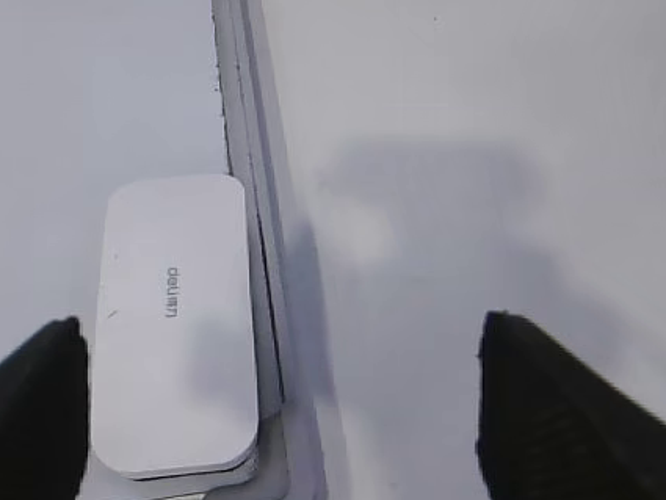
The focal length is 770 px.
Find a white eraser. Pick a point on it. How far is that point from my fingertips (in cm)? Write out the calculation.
Where the fingertips would meet: pixel (280, 364), depth ≈ 12.1 cm
White eraser: pixel (173, 322), depth ≈ 29.8 cm
Forward = object depth - fingertip depth = 29.8 - 12.1 = 17.7 cm
Right of the fingertips ≈ -4.3 cm
Down from the fingertips ≈ 2.1 cm
Straight-line distance = √(forward² + right² + down²) = √(17.7² + (-4.3)² + 2.1²) = 18.3 cm
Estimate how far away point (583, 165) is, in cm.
38.2
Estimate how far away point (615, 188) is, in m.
0.373
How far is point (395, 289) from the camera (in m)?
0.343
